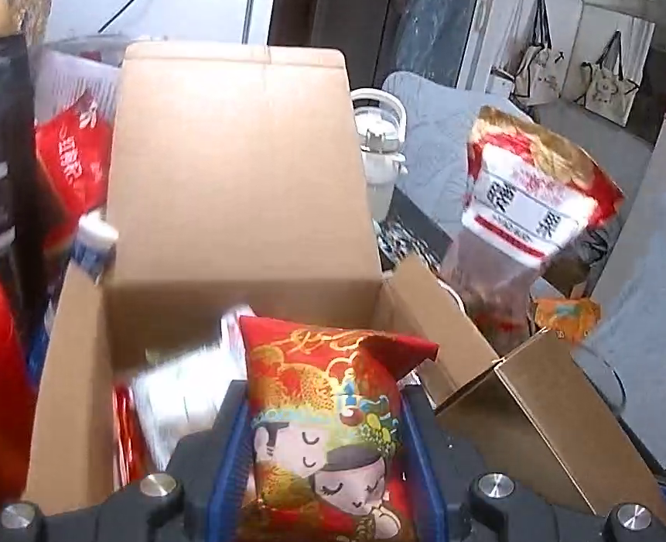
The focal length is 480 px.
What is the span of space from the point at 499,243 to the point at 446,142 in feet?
1.53

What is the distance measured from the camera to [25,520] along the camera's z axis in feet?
0.20

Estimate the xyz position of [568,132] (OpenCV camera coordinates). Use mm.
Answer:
(1225, -713, 2175)

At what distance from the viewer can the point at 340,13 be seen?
326.4 cm

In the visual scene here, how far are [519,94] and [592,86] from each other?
0.60 m

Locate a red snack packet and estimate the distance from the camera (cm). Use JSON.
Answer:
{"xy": [332, 430], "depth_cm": 9.5}

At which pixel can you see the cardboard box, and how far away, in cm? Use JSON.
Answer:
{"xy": [239, 182], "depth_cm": 39.5}

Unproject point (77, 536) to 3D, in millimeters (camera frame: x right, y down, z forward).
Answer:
(-44, 47, 65)

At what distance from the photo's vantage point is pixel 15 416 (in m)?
0.22

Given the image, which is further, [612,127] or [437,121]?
[612,127]

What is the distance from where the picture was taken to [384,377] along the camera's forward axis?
108 millimetres

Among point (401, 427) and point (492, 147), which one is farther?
point (492, 147)

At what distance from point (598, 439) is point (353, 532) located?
83 millimetres

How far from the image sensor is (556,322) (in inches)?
58.61

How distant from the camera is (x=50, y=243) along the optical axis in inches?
12.62

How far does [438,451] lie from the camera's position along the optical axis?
91 mm

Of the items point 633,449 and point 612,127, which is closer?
point 633,449

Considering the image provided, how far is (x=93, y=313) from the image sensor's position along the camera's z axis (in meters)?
0.30

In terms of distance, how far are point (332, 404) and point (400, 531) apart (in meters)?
0.03
